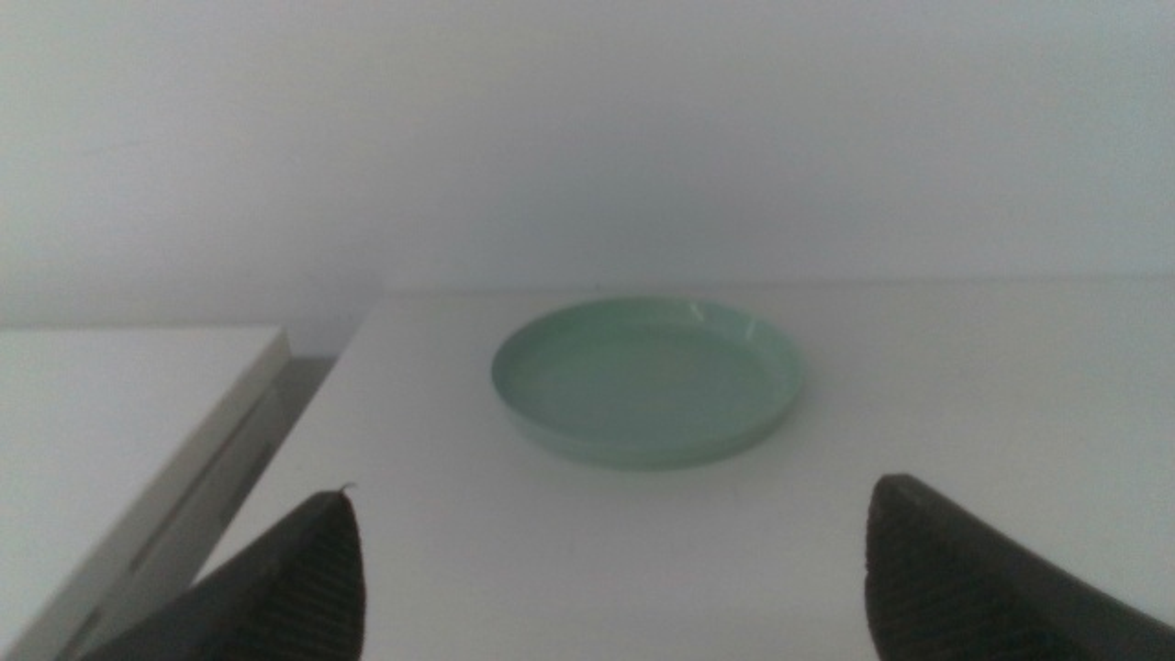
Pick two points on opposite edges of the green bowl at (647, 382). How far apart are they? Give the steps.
Real span ≈ 18.2 cm
Edges: (492, 382), (801, 382)
Span in the image = 801 − 492 = 309 px
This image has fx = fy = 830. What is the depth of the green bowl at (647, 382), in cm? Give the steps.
Depth = focal length × real span ÷ span in the image = 830 × 18.2 ÷ 309 = 48.9 cm
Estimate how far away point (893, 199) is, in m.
0.611
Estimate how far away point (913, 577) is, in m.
0.103
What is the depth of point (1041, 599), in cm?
8.1
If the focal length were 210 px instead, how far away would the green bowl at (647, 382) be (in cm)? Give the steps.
Depth = focal length × real span ÷ span in the image = 210 × 18.2 ÷ 309 = 12.4 cm
